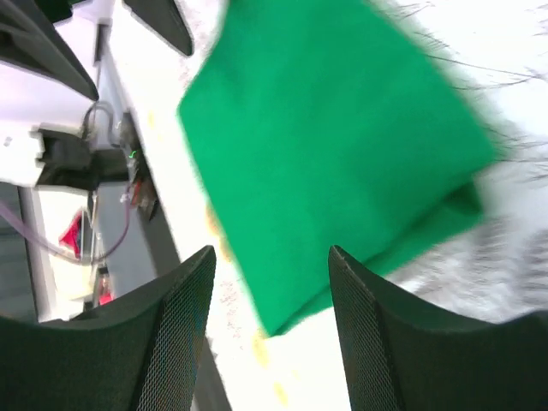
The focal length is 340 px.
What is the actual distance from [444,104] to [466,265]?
80 mm

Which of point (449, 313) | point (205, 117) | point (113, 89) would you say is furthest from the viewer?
point (113, 89)

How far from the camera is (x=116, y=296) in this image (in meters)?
0.895

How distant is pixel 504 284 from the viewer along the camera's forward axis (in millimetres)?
155

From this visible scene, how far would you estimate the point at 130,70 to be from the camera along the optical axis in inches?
22.53

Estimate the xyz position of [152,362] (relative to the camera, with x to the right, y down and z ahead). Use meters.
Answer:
(-0.027, 0.034, 0.075)

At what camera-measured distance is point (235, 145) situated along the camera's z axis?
0.934 feet

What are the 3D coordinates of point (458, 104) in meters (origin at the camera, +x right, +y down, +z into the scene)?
(0.083, -0.047, 0.149)

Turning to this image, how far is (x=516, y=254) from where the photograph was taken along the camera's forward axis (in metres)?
0.150

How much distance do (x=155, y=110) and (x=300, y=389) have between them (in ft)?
1.364

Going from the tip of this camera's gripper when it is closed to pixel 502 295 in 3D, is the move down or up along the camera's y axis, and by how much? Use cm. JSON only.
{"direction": "down", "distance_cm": 2.2}

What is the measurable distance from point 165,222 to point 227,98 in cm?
28.0

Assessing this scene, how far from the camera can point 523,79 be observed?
0.463ft

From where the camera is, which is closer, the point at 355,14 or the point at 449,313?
the point at 449,313

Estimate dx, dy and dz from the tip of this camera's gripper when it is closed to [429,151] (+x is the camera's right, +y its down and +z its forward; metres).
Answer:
(0.075, -0.046, 0.009)

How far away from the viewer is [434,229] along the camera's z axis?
6.68 inches

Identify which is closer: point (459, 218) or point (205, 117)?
point (459, 218)

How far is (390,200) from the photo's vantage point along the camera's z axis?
0.177m

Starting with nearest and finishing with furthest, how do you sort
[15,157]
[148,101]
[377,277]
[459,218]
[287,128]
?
[377,277] → [459,218] → [287,128] → [15,157] → [148,101]

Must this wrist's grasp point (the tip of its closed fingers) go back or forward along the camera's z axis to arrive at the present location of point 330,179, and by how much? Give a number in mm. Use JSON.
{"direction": "forward", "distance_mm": 55}

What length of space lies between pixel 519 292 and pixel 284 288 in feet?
0.473

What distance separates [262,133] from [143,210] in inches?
16.42

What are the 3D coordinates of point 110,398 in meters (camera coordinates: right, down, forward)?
(-0.030, 0.035, 0.061)

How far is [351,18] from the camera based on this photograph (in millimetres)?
182

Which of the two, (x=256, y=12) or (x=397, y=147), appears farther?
(x=256, y=12)

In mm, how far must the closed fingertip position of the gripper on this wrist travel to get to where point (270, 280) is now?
118

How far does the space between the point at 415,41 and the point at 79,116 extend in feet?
2.791
